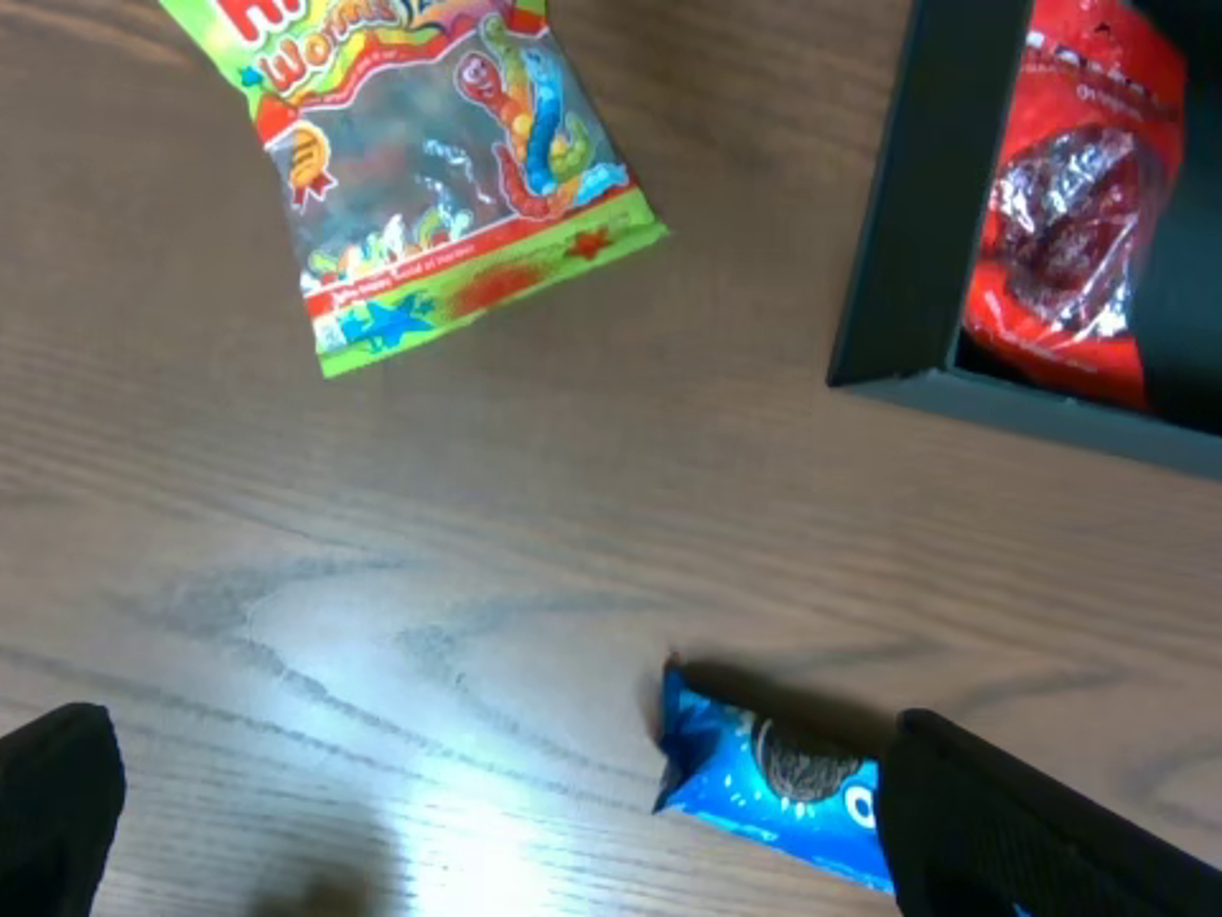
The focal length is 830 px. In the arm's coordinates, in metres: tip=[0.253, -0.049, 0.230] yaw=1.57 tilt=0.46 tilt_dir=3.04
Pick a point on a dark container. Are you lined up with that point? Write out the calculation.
Dark container: at (1218, 296)
Where the gripper would land: (460, 543)
Gap right in the image ≈ 0.313 m
Gap up in the image ≈ 0.105 m
Image right, in the arm's axes = (cos(yaw), sin(yaw)) = (cos(1.57), sin(1.57)) = (0.001, 1.000)
Image up, in the arm's axes = (-sin(yaw), cos(yaw)) = (-1.000, 0.001)
Move = gap right * image right + gap up * image up = 0.313 * (0.001, 1.000) + 0.105 * (-1.000, 0.001) = (-0.105, 0.313) m
Target = tip + move = (0.253, -0.049) + (-0.105, 0.313) = (0.148, 0.264) m
Distance to move = sqrt((-0.105)^2 + 0.313^2) = 0.330 m
Lined up (within 0.02 m)? 0.330 >= 0.02, so no
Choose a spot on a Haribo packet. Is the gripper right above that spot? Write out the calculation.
Haribo packet: at (462, 192)
Where the gripper would land: (460, 543)
Gap right in the image ≈ -0.001 m
Gap up in the image ≈ 0.132 m
Image right, in the arm's axes = (cos(yaw), sin(yaw)) = (cos(1.57), sin(1.57)) = (0.001, 1.000)
Image up, in the arm's axes = (-sin(yaw), cos(yaw)) = (-1.000, 0.001)
Move = gap right * image right + gap up * image up = -0.001 * (0.001, 1.000) + 0.132 * (-1.000, 0.001) = (-0.132, -0.001) m
Target = tip + move = (0.253, -0.049) + (-0.132, -0.001) = (0.121, -0.050) m
Distance to move = sqrt((-0.132)^2 + (-0.001)^2) = 0.132 m
Lined up (within 0.02 m)? 0.132 >= 0.02, so no
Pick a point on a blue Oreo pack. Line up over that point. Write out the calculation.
Blue Oreo pack: at (782, 790)
Where the gripper would land: (460, 543)
Gap right in the image ≈ 0.118 m
Gap up in the image ≈ -0.085 m
Image right, in the arm's axes = (cos(yaw), sin(yaw)) = (cos(1.57), sin(1.57)) = (0.001, 1.000)
Image up, in the arm's axes = (-sin(yaw), cos(yaw)) = (-1.000, 0.001)
Move = gap right * image right + gap up * image up = 0.118 * (0.001, 1.000) + (-0.085) * (-1.000, 0.001) = (0.085, 0.118) m
Target = tip + move = (0.253, -0.049) + (0.085, 0.118) = (0.338, 0.069) m
Distance to move = sqrt(0.085^2 + 0.118^2) = 0.145 m
Lined up already (within 0.02 m)? 0.145 >= 0.02, so no
